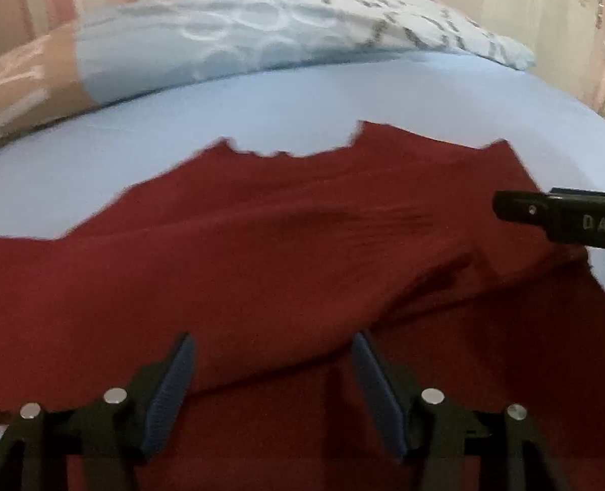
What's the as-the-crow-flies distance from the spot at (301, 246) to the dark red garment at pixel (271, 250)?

0.7 inches

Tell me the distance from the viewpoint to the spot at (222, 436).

4.6 inches

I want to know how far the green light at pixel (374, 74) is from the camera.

I don't see any green light in this image.

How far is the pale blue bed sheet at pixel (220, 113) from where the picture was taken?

14.1 inches

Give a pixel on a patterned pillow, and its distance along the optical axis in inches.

(271, 27), 17.4 inches

